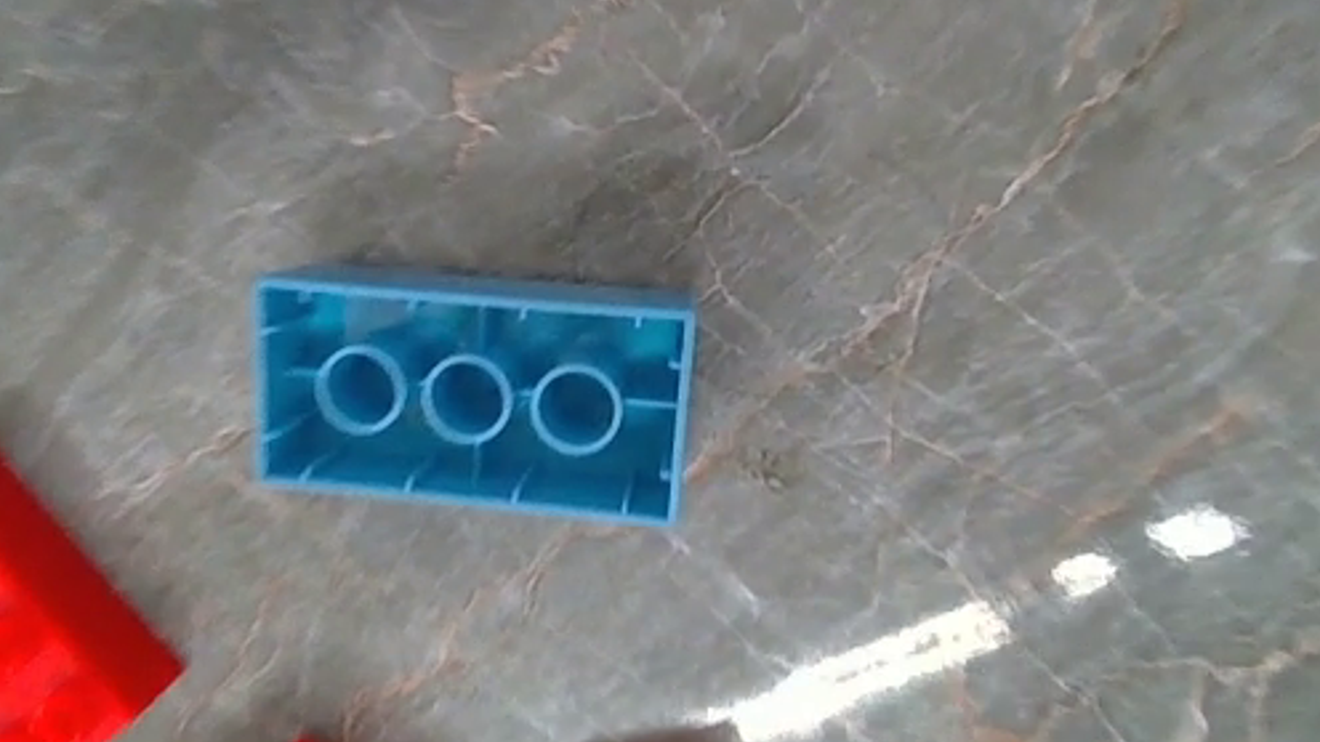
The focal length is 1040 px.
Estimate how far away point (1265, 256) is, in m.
0.15
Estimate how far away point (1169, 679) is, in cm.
16.9
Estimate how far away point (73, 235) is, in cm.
17.7
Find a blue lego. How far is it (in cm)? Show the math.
Location: (408, 386)
Endpoints: (458, 500), (479, 280)
Size in the image = sqrt((479 - 458)^2 + (500 - 280)^2) = 221 px
Real size: about 3.2 cm
Distance = focal length * real size / size in the image = 1040 * 3.2 / 221 = 15.1 cm
